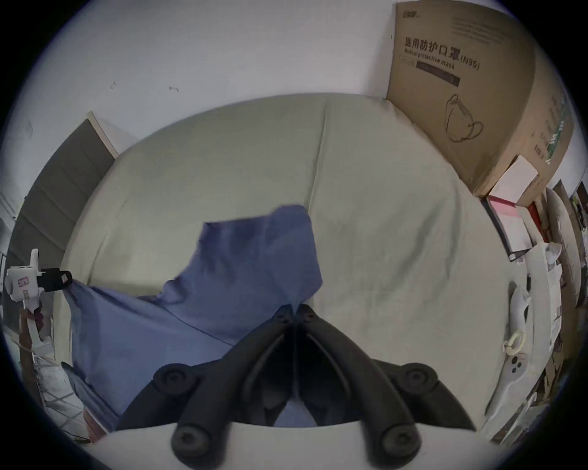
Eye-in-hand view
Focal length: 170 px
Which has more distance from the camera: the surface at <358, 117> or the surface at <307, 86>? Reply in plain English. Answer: Of the surface at <307, 86> and the surface at <358, 117>, the camera is farther from the surface at <307, 86>.
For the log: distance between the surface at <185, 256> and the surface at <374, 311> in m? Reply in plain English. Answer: Straight-line distance, the surface at <185, 256> to the surface at <374, 311>: 0.262 m.
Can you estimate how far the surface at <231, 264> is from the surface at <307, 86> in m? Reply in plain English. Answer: In the real scene, the surface at <307, 86> and the surface at <231, 264> are separated by 0.733 m, point to point.
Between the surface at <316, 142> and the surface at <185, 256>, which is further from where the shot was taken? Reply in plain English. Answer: When the surface at <185, 256> and the surface at <316, 142> are compared by camera distance, the farther is the surface at <316, 142>.
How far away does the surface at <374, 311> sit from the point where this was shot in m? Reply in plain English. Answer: The surface at <374, 311> appears at a camera distance of 0.172 m.
